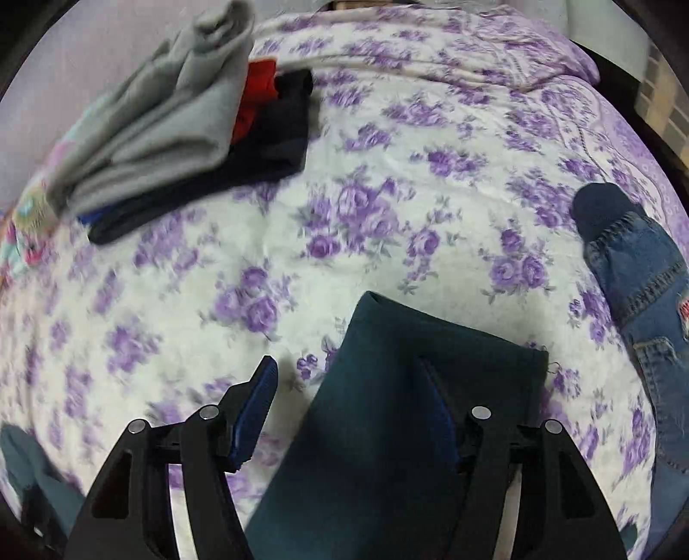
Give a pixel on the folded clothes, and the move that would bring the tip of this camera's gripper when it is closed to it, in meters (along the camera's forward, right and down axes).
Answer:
(172,129), offset (-0.002, -0.122, -0.150)

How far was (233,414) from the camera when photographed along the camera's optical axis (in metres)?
0.073

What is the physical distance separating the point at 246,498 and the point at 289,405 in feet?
0.178

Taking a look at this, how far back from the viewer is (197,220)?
173 mm

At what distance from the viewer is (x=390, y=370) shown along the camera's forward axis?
0.112m

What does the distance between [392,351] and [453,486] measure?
69 millimetres

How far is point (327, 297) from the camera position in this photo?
13.5 centimetres

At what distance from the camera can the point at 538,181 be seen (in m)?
0.161

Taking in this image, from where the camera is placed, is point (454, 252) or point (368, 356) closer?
point (368, 356)

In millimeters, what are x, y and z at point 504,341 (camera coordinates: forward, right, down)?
(111, 77, 23)

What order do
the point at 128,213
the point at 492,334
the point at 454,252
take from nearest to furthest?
the point at 492,334, the point at 454,252, the point at 128,213

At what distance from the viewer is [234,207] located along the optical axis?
175 mm

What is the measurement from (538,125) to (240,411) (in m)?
0.382

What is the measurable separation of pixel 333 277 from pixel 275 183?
98 millimetres

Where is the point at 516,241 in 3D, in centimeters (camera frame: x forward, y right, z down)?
(13.7, 10.5, -3.2)

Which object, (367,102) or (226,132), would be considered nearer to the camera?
(226,132)

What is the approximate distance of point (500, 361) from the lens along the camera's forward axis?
10.7cm

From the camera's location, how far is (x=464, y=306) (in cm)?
12.4
